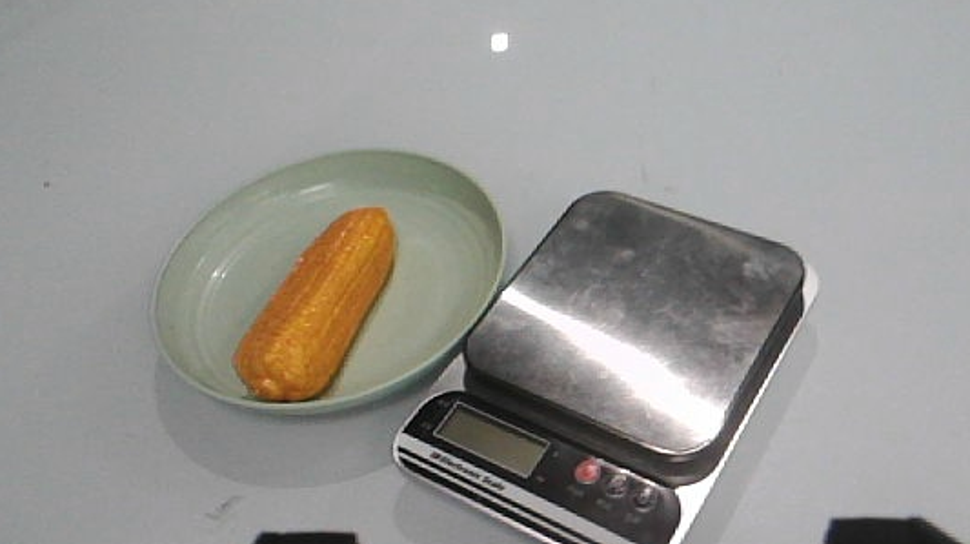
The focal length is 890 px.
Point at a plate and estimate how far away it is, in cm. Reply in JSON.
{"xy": [222, 272], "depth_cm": 53.3}
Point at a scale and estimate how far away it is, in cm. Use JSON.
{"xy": [586, 413], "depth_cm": 40.8}
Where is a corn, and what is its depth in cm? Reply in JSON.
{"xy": [292, 350], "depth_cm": 44.3}
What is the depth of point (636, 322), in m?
0.439
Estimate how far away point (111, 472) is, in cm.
46.0
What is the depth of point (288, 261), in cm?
53.4
